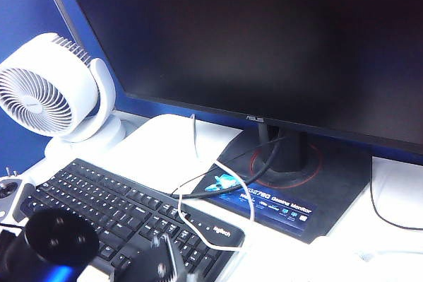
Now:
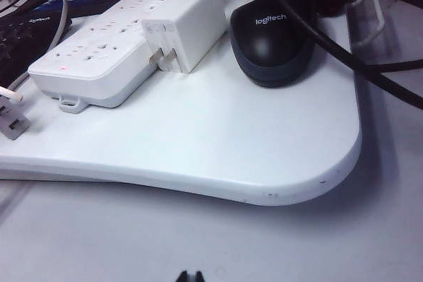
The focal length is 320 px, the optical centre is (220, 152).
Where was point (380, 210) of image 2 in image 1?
out of view
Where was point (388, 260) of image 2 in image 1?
out of view
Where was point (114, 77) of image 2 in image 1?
out of view
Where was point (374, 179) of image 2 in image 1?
out of view
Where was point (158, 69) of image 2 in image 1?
out of view
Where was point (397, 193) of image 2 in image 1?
out of view
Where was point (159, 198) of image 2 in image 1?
out of view
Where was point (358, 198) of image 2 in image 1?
out of view
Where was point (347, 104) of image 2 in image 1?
out of view
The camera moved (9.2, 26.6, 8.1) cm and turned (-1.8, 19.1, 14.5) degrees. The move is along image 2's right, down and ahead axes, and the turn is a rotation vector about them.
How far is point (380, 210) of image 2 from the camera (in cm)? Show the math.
Match in image 1: out of view, so can't triangulate
Depth by eye ≈ 20.2 cm
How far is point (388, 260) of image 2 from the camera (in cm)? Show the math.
Match in image 1: out of view, so can't triangulate
Depth by eye ≈ 18.1 cm
